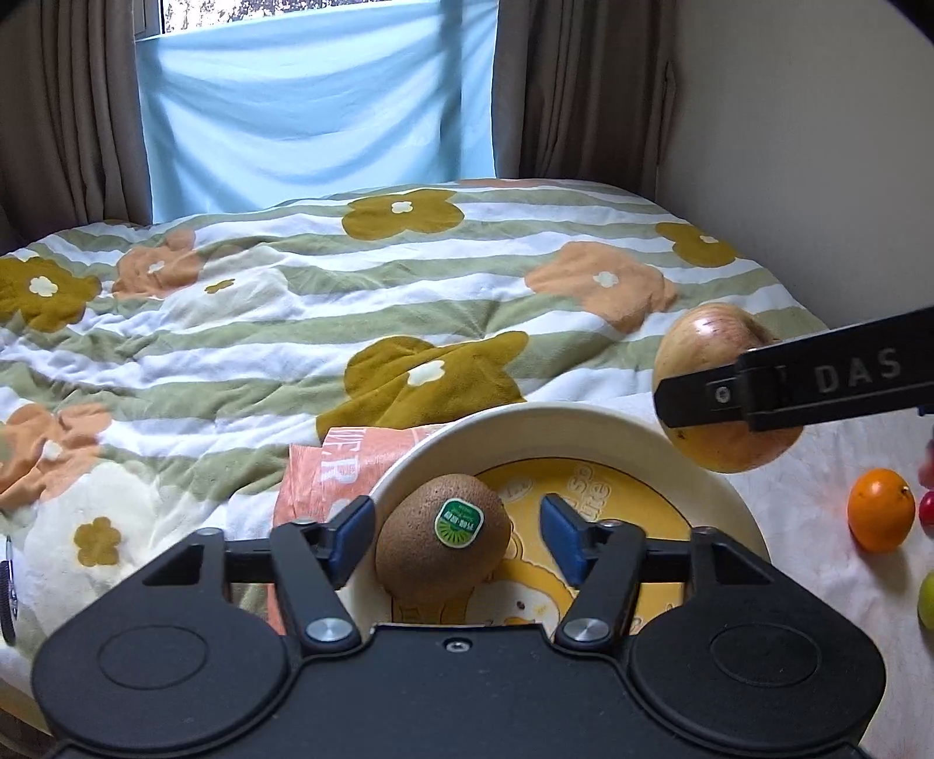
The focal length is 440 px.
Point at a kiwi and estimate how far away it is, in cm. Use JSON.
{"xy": [441, 539], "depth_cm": 17.0}
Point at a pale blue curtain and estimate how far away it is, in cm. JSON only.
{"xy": [315, 98], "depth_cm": 101.7}
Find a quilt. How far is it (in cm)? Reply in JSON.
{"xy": [304, 304], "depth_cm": 68.8}
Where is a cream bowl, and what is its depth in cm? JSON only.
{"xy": [584, 421], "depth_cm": 23.1}
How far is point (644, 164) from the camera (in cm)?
119.9
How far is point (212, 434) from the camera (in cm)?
50.6
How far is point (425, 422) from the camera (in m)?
0.505
